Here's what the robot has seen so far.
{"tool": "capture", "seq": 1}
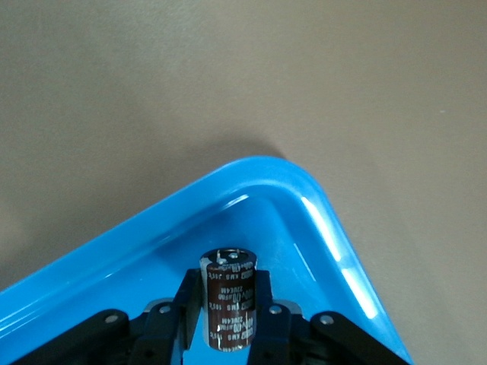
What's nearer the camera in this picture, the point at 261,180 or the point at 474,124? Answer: point at 261,180
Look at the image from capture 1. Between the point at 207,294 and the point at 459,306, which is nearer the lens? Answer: point at 207,294
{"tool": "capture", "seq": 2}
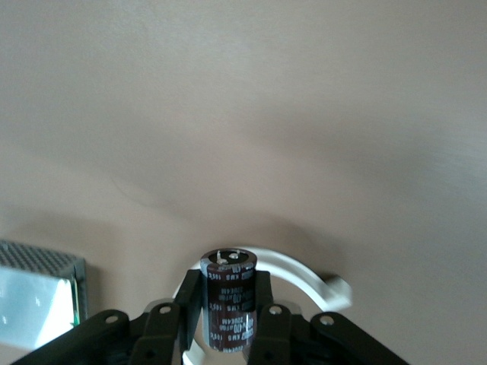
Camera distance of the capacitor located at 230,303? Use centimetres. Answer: 14.0
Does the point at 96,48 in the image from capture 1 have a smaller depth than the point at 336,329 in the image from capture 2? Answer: No.
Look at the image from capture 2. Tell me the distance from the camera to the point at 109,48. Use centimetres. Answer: 24.0
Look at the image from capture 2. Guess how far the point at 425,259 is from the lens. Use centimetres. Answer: 25.3
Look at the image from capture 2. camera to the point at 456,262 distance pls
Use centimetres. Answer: 25.0
